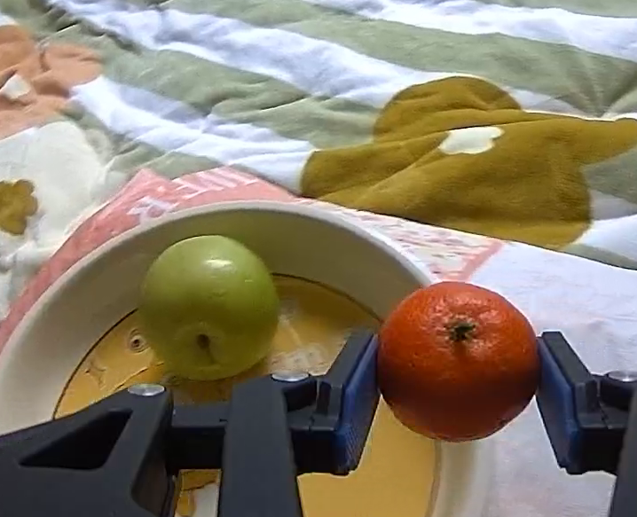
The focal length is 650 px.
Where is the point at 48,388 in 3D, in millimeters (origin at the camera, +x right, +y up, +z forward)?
(-119, -58, 268)

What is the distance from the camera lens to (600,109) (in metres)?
0.59

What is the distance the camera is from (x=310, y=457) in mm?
100

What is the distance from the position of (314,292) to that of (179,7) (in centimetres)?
69.7

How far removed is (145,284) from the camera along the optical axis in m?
0.25

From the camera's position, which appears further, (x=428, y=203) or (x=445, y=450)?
(x=428, y=203)

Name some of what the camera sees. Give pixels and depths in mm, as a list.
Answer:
- mandarin (460, 362): 125 mm

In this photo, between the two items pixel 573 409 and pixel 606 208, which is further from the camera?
pixel 606 208

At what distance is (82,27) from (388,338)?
881mm

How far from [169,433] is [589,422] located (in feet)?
0.21

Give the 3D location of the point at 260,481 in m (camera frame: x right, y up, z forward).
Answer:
(-0.008, -0.026, 0.075)

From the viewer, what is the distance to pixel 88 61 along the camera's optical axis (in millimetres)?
816

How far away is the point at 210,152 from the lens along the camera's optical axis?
2.131ft

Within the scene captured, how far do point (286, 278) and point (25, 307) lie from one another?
0.14 meters

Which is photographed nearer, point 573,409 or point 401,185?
point 573,409

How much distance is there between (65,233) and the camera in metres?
0.63

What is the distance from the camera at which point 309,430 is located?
3.90 inches

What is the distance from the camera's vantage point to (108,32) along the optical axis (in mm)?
851
